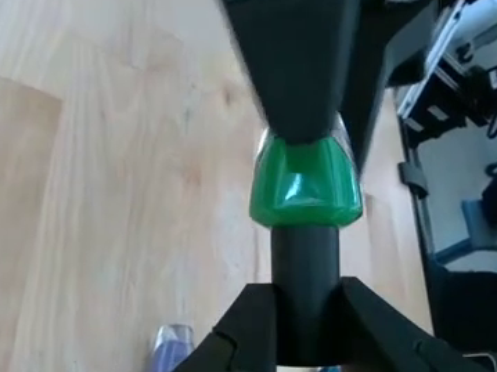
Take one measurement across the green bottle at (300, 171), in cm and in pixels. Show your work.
True size ≈ 2.3 cm
Endpoints: (255, 171), (355, 171)
Size in pixels = 355 − 255 = 100 px
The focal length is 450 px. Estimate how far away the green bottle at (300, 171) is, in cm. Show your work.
Distance = focal length × true size ÷ size in pixels = 450 × 2.3 ÷ 100 = 10.3 cm
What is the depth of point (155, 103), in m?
0.290
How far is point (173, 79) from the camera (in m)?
0.309
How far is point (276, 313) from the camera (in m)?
0.084
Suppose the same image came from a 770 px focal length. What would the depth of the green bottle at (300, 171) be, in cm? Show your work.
Distance = focal length × true size ÷ size in pixels = 770 × 2.3 ÷ 100 = 17.7 cm
